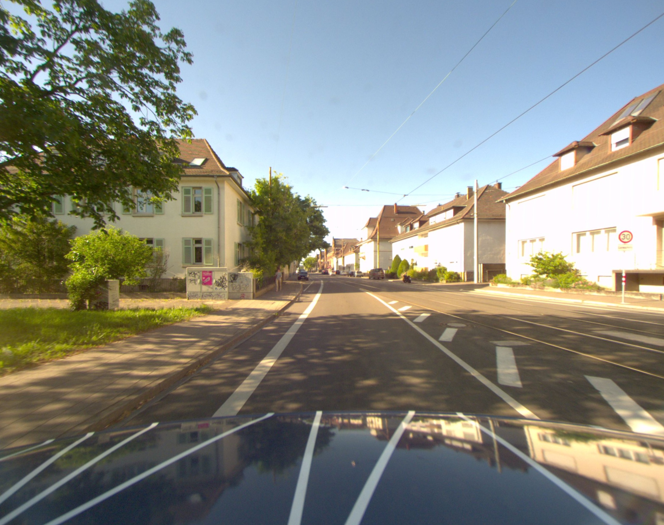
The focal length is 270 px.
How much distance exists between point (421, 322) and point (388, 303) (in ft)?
13.8

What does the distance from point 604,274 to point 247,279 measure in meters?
20.8

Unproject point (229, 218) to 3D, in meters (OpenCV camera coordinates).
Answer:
(-7.12, -2.98, 18.70)

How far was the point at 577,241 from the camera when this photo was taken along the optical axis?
1905 centimetres

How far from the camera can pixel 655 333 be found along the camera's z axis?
22.0 feet

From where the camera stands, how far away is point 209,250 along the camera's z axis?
688 inches

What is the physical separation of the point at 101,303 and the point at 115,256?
2.01 metres

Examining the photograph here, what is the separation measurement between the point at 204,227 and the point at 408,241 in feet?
118

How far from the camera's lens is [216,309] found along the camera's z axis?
11.1m

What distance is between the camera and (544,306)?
1120cm

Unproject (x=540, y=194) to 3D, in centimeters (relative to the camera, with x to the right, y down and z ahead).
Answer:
(1563, -507, 2163)

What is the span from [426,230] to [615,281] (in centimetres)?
2608

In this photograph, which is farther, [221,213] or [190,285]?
[221,213]

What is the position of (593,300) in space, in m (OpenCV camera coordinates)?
(12.42, 1.85, 13.61)

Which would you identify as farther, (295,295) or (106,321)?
(295,295)

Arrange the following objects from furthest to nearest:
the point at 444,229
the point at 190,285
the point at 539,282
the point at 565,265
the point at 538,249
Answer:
the point at 444,229, the point at 538,249, the point at 539,282, the point at 565,265, the point at 190,285

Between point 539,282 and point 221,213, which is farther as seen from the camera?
point 539,282

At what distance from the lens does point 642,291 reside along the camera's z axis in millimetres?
14858

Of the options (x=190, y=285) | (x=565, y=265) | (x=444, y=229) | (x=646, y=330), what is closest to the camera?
(x=646, y=330)

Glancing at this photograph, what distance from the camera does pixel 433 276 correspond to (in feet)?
112

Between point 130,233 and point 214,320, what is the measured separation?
527 inches

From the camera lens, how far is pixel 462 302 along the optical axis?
40.6 feet

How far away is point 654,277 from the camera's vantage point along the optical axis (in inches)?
581
